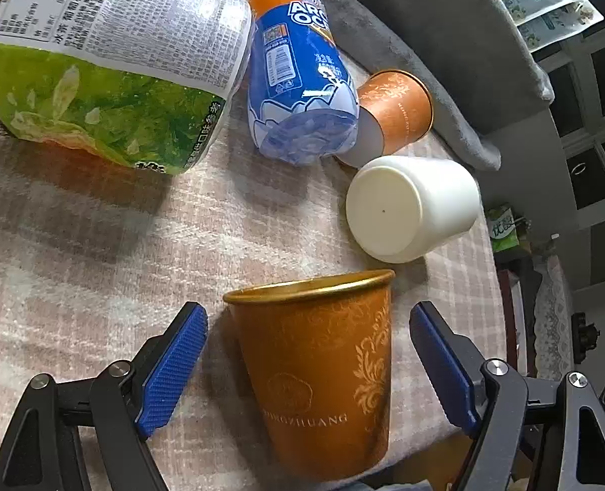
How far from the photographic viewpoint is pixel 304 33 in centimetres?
15.0

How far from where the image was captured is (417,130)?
22.4 centimetres

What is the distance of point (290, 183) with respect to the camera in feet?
0.63

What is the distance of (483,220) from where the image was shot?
421 millimetres

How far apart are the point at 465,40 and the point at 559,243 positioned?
96.1 centimetres

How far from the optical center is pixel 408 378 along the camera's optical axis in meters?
0.21

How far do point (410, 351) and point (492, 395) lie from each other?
16.6cm

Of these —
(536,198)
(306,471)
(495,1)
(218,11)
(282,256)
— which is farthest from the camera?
(536,198)

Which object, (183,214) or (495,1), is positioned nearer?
(183,214)

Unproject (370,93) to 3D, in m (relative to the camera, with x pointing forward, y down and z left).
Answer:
(0.199, -0.109, -0.049)

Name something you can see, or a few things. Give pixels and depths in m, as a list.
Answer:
- white cup [410,209]: 0.172 m
- upright orange cup [321,370]: 0.097 m

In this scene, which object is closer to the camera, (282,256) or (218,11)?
(218,11)

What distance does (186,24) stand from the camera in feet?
0.24

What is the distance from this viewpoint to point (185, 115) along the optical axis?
8.7 centimetres

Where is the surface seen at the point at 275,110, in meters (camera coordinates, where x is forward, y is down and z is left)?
(0.144, -0.067, 0.014)

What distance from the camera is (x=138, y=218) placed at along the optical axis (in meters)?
0.12

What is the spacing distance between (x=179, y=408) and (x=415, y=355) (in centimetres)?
18.1

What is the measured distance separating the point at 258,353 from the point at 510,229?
74.5 centimetres
